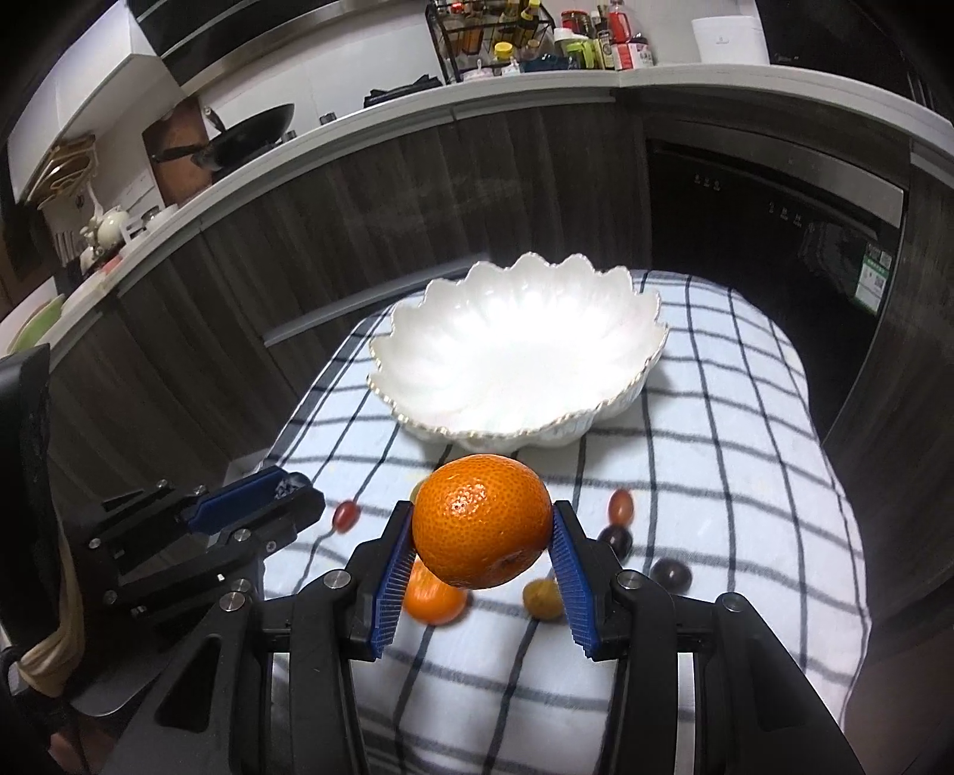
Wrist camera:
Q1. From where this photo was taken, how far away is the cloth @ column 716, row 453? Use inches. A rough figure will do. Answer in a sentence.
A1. The depth of the cloth @ column 716, row 453 is 10 inches.

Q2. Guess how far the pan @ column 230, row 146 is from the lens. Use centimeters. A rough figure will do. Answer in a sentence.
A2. From the viewpoint of this photo, the pan @ column 230, row 146 is 57 centimeters away.

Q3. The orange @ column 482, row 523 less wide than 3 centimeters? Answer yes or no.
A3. no

